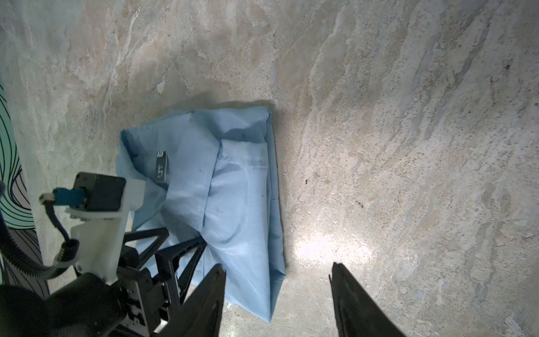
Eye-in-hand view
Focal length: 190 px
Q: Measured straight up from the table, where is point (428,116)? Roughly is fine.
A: 0 inches
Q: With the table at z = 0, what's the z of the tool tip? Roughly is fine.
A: 5 inches
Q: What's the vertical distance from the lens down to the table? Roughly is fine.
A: 8 inches
